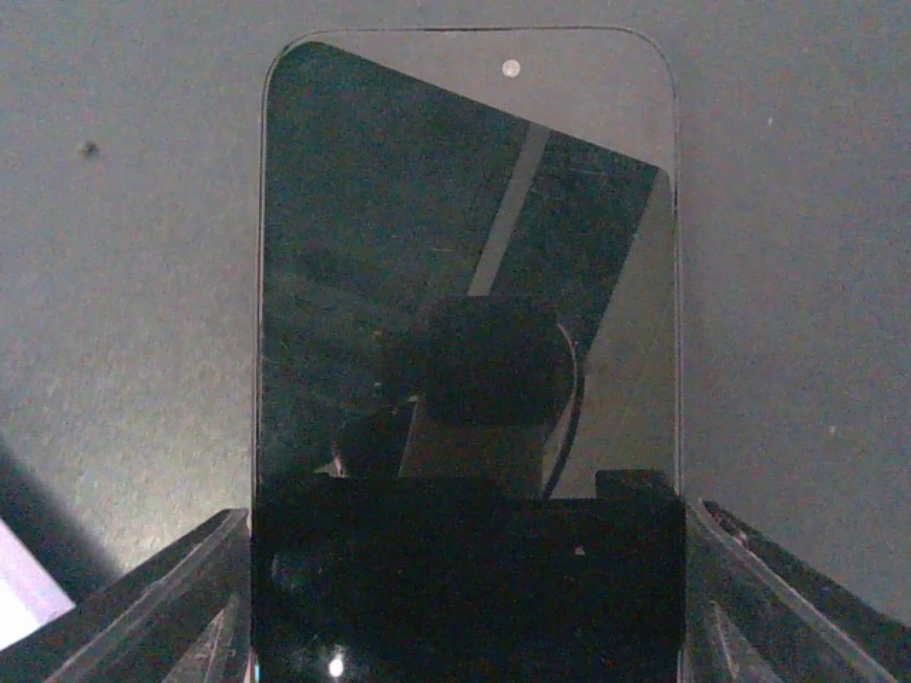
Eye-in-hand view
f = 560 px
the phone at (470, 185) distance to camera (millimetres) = 97
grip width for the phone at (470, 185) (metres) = 0.074
